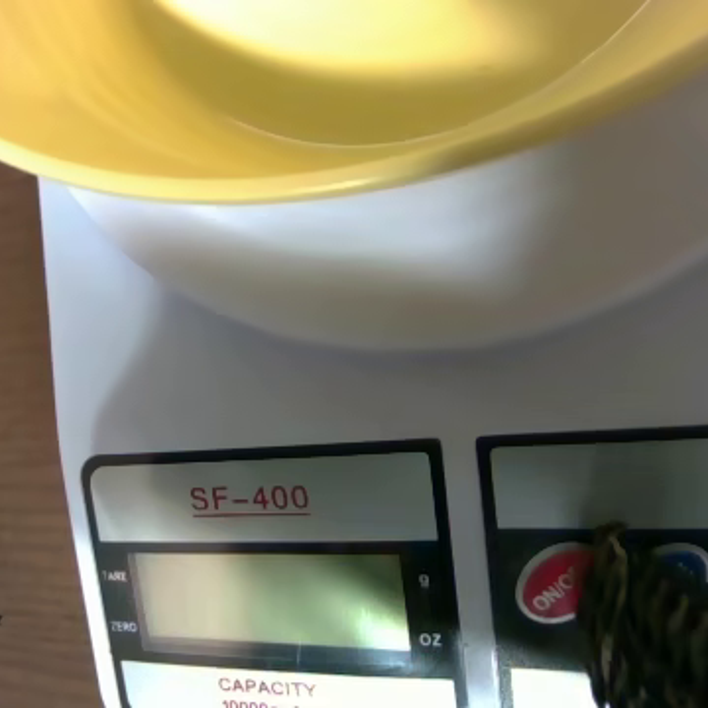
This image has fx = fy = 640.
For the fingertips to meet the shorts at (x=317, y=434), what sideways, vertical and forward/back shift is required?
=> Not in view
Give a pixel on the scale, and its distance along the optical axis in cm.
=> (x=280, y=394), 10.9 cm
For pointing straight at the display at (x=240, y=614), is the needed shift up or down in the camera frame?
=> Down
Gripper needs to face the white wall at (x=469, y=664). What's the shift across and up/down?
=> Not in view
